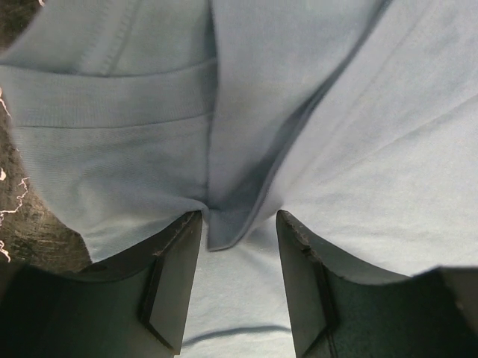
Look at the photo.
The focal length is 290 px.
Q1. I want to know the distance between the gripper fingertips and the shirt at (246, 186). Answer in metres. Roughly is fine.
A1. About 0.02 m.

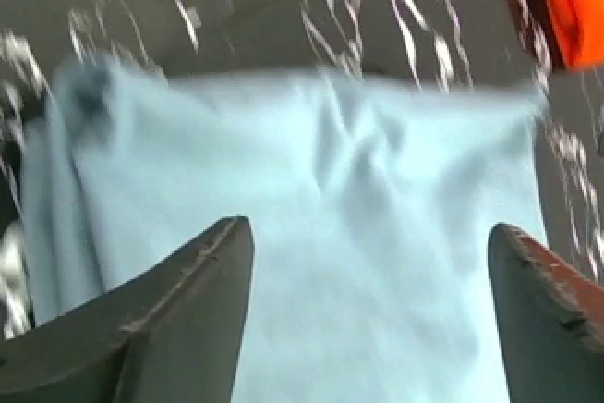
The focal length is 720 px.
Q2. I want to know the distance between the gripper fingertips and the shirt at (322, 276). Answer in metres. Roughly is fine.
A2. About 0.15 m.

